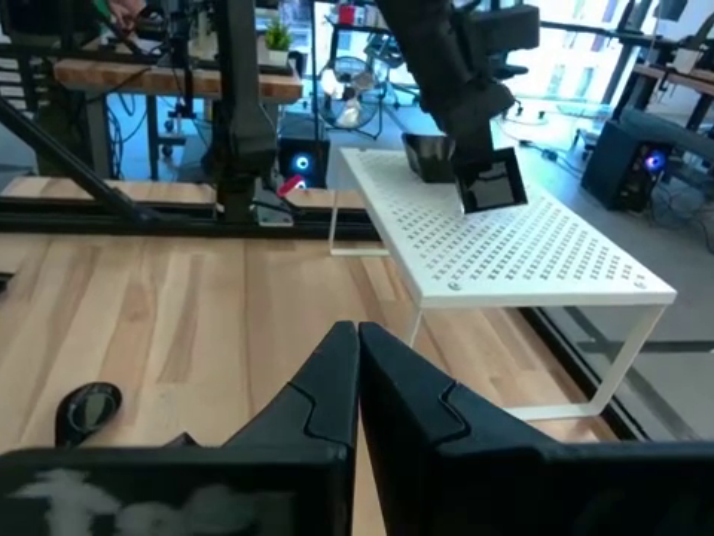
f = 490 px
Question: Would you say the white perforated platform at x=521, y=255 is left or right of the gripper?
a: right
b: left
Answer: a: right

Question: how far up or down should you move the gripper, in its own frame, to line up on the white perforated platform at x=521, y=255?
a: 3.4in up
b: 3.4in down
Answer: b: 3.4in down

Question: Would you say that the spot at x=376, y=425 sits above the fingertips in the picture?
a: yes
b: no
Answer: b: no

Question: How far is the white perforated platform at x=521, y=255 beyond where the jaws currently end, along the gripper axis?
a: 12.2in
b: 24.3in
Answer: a: 12.2in

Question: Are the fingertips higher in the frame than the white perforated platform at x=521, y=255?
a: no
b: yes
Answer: a: no

